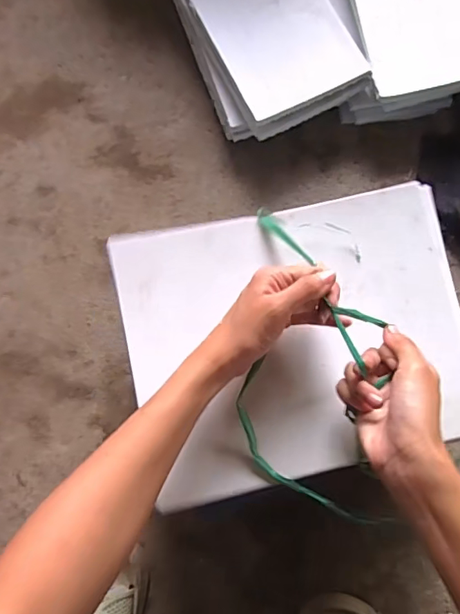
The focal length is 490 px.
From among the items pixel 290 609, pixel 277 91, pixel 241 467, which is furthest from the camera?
pixel 277 91

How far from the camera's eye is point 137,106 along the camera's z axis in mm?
662

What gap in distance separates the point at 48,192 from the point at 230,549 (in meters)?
0.483

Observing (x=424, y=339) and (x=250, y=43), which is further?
(x=250, y=43)

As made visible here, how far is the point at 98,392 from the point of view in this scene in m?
0.572

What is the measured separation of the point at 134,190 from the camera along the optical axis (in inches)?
24.93

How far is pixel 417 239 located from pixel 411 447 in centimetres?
20.0

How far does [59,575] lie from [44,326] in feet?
1.246

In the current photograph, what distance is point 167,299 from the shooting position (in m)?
0.423

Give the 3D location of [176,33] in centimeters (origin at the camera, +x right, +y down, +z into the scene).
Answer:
(-6.9, -36.2, 68.5)

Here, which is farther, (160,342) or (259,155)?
(259,155)

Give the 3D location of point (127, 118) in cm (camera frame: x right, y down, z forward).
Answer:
(-13.1, -24.1, 65.9)

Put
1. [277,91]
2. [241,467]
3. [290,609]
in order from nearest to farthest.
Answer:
[241,467]
[290,609]
[277,91]

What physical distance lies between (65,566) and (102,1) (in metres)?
0.712

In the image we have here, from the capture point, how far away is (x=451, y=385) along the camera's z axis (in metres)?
0.395

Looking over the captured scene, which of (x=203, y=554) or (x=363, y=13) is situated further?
(x=363, y=13)

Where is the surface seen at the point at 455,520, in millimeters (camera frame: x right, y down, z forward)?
(140, 133, 284)

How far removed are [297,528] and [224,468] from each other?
0.644ft

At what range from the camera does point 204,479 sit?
1.265ft

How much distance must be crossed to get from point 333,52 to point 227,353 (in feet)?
1.468

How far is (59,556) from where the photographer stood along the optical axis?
263 mm

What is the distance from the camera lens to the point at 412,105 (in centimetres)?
60.2

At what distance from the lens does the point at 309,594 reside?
1.683ft
